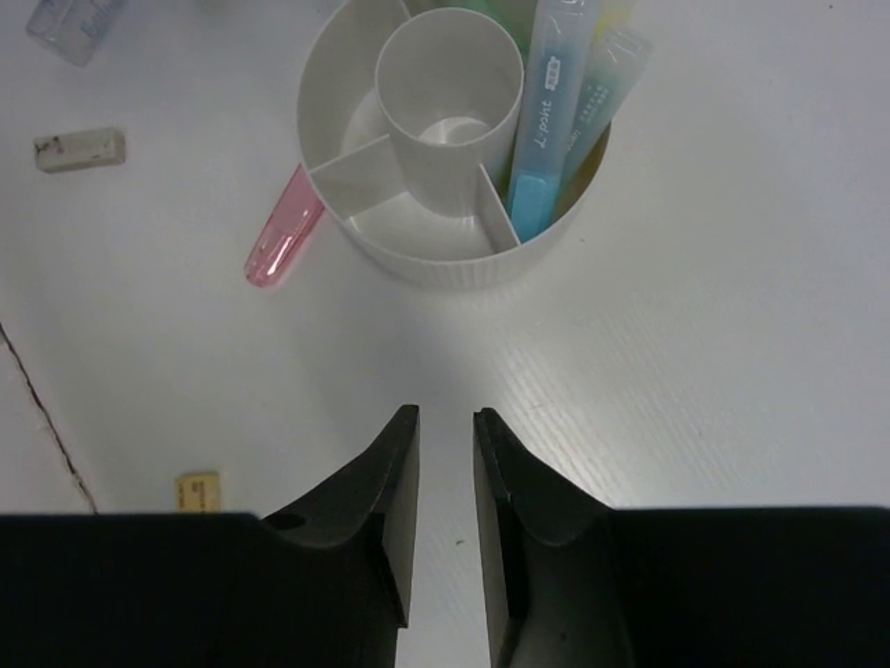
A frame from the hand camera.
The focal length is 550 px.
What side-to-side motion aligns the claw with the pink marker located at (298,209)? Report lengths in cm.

Laterally, the pink marker located at (298,209) lies away from the gripper tips by 9.2 cm left.

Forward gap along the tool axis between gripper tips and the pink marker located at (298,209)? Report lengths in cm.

Along where the gripper points, the separation between its tips and the pink marker located at (298,209) is 20.2 cm.

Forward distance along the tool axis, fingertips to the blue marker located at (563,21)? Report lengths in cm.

Ignoring sideways offset, the blue marker located at (563,21) is ahead of the fingertips along the gripper's pointing direction by 14.3 cm.

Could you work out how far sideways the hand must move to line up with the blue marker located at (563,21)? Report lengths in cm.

The off-center distance of the blue marker located at (563,21) from the gripper centerline is 4.5 cm right.

